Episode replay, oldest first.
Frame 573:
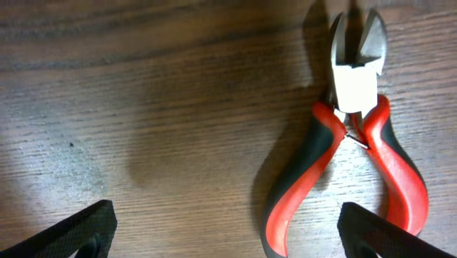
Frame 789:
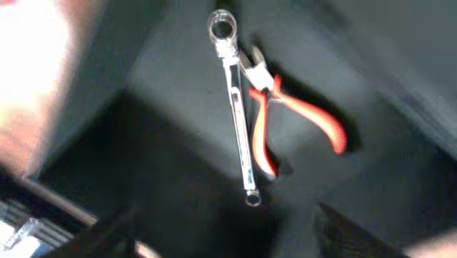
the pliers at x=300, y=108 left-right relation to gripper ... right
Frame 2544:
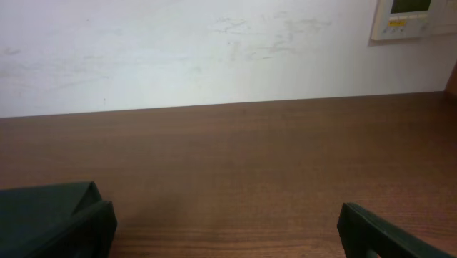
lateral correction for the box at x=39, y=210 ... left
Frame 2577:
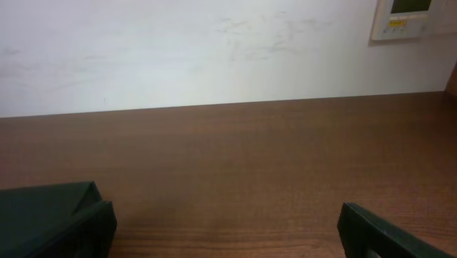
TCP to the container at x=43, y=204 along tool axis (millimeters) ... 106
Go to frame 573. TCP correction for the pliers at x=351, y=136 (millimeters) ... right: 46; up: 33
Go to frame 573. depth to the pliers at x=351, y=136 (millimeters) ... 84
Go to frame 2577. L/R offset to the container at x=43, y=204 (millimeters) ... left: 186
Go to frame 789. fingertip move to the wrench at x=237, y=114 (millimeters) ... right: 8; up: 5; forward: 100
